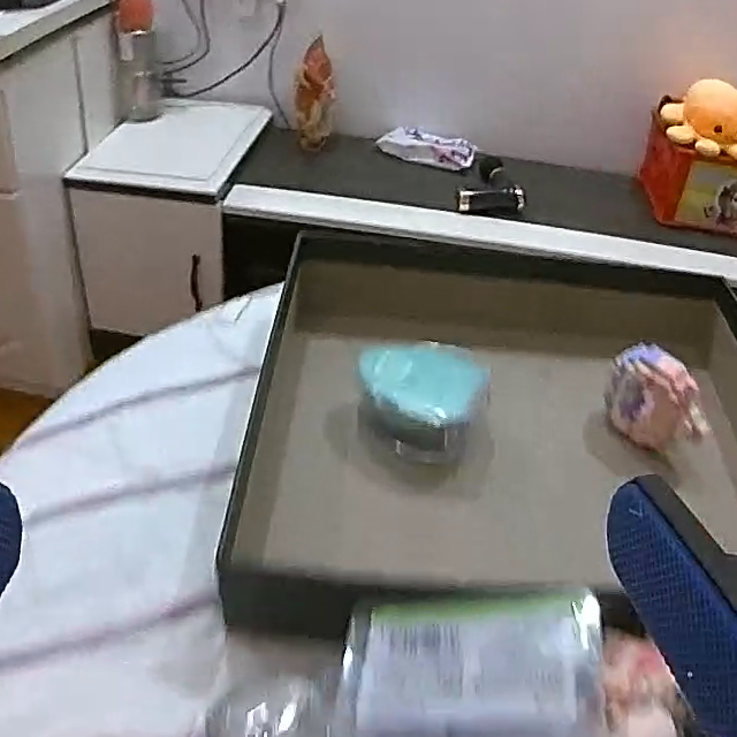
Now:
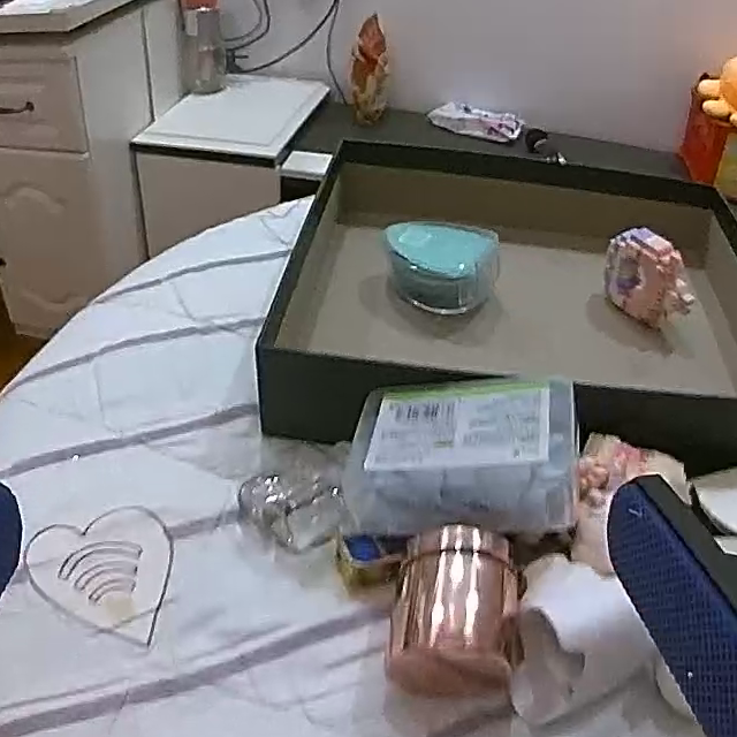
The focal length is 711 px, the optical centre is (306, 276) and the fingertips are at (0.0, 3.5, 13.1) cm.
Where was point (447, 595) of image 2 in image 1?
out of view
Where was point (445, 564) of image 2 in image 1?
out of view
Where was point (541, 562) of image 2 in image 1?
out of view
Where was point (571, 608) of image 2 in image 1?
out of view
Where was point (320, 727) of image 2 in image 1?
out of view
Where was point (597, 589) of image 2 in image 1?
out of view
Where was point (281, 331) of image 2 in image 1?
[242, 522]
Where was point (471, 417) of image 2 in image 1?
[480, 652]
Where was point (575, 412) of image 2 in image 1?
[598, 631]
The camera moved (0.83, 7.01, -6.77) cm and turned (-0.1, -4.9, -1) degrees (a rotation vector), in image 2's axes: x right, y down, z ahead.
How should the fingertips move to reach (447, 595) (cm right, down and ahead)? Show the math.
Same point in image 1: out of view, so can't triangulate
Depth by eye ≈ 22.4 cm
Right of the camera ≈ 4.8 cm
Down from the camera ≈ 11.0 cm
Offset = (right, down, depth) - fingertips = (4.8, 11.0, 22.4) - (0.0, 3.5, 13.1) = (4.8, 7.5, 9.3) cm
Between the fingers? no
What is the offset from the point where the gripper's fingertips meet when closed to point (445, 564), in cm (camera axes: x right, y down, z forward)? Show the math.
Same point in image 1: out of view, so can't triangulate
Depth by eye ≈ 23.5 cm
Right of the camera ≈ 4.9 cm
Down from the camera ≈ 10.3 cm
Offset = (right, down, depth) - fingertips = (4.9, 10.3, 23.5) - (0.0, 3.5, 13.1) = (4.9, 6.8, 10.4) cm
Between the fingers? no
